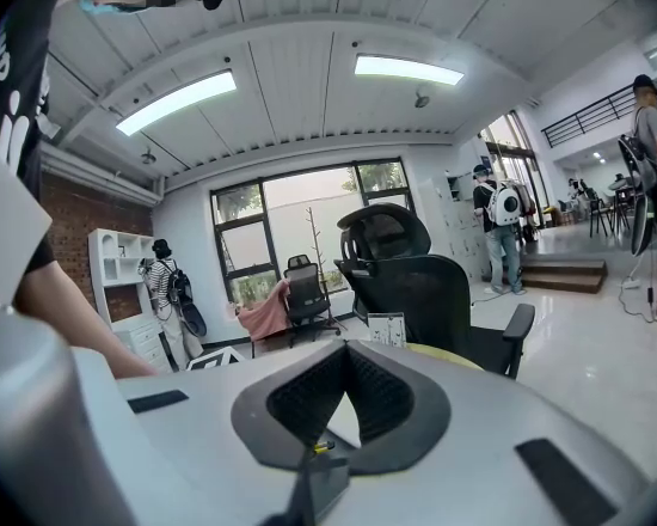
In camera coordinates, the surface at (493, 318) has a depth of 1.46 metres.
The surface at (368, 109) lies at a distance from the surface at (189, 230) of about 3.33 metres.
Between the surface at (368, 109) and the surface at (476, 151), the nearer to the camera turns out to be the surface at (368, 109).
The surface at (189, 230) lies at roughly 2.60 metres from the camera.
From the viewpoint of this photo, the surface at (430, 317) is 0.41 metres away.
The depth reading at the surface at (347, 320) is 2.71 metres.
